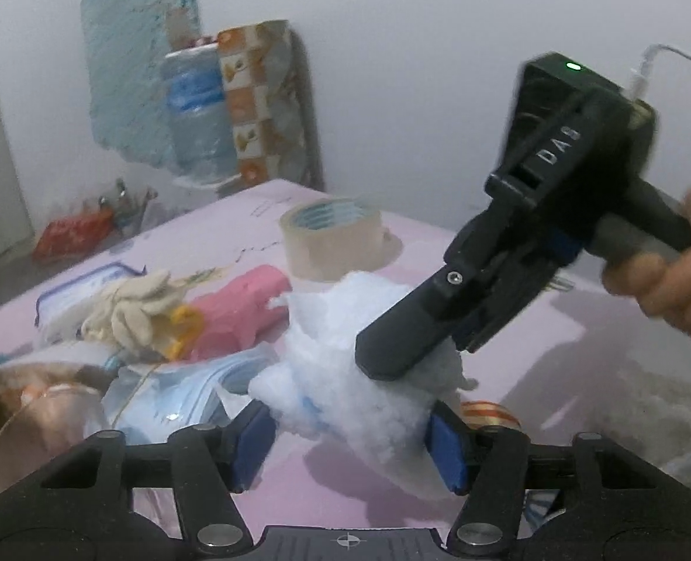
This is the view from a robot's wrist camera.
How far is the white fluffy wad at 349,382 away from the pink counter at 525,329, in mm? 221 mm
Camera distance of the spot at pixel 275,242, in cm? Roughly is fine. 50 cm
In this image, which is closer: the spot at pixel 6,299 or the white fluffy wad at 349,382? the white fluffy wad at 349,382
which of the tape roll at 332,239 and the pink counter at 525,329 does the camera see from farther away the tape roll
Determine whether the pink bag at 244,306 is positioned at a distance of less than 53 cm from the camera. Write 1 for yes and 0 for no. 1
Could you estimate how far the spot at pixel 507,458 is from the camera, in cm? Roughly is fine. 8 cm
